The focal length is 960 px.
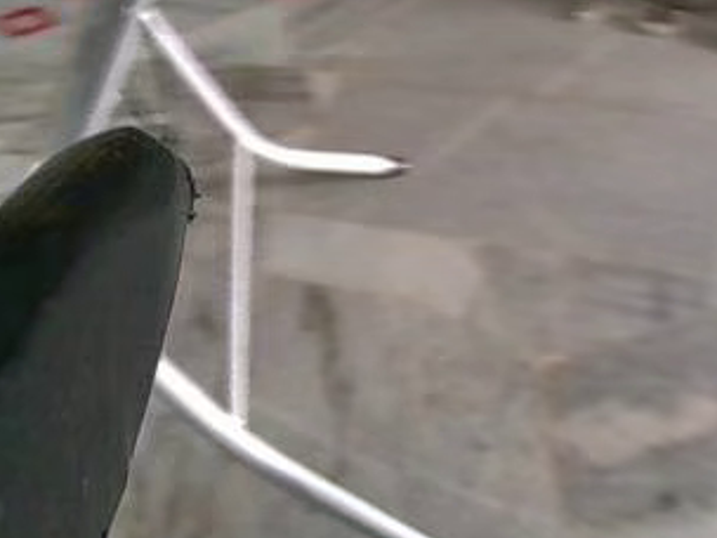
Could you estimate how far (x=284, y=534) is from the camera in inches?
36.24

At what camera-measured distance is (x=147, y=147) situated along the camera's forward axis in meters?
0.094

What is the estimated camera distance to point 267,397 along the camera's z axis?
39.82 inches

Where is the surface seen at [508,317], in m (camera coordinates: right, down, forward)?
(0.167, 0.053, 1.068)

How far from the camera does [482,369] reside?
102.2 centimetres

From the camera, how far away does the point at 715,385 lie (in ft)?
3.289

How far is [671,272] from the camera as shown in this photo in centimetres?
111.3

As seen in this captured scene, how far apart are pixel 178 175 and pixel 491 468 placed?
885 mm

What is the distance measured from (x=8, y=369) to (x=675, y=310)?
1079 millimetres

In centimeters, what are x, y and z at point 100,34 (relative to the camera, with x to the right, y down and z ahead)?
(-15.9, -14.5, 59.4)

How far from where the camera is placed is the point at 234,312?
1081 mm

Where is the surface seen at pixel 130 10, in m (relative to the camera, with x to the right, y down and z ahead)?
(-0.140, -0.159, 0.591)

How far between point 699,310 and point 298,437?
1.536ft

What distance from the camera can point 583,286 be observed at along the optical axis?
1.099m

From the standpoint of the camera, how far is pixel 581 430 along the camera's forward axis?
0.971 meters
